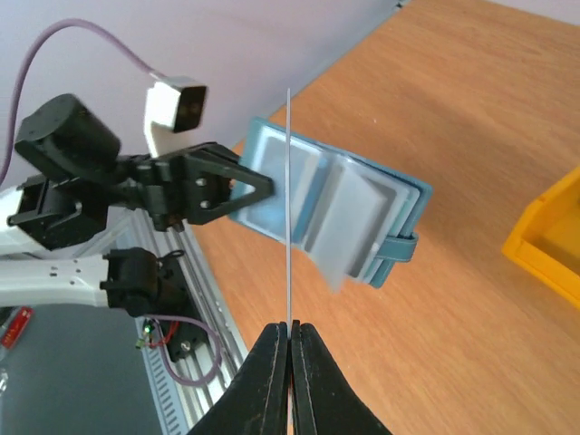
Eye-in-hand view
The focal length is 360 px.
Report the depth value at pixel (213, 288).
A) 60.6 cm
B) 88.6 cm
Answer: A) 60.6 cm
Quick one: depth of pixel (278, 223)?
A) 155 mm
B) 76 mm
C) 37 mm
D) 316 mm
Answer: D) 316 mm
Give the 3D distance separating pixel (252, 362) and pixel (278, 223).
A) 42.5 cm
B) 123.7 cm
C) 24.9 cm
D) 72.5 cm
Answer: C) 24.9 cm
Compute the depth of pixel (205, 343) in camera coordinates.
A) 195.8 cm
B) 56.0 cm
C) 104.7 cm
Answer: B) 56.0 cm
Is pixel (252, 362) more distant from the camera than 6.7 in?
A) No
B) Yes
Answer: A) No
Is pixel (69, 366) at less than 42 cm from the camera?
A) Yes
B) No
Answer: B) No
